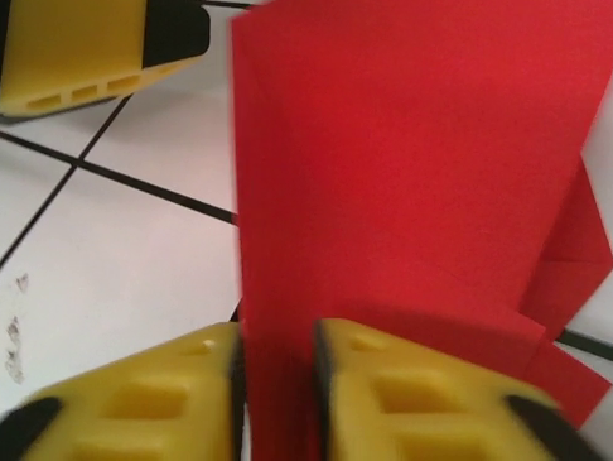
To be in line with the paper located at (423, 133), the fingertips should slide 0.044 metres to the right.
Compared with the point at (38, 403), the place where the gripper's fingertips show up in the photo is higher.
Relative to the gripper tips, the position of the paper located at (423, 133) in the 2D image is higher.
